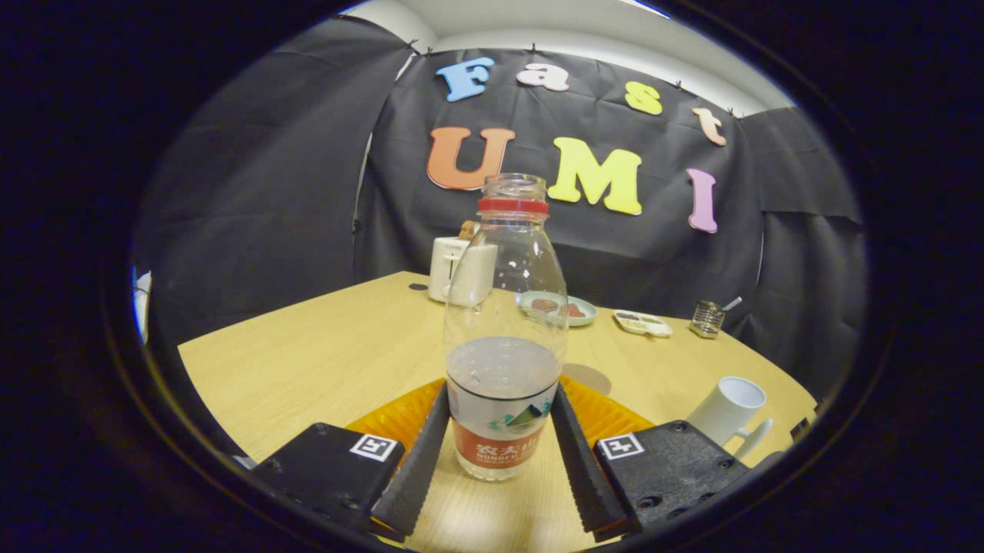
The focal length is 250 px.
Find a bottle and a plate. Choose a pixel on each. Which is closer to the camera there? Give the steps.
Bottle: at (507, 293), depth ≈ 9.8 cm
Plate: at (586, 321), depth ≈ 53.1 cm
Depths: 9.8 < 53.1
Answer: bottle
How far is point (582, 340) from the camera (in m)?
0.458
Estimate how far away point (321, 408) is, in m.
0.185
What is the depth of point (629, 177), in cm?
72.6
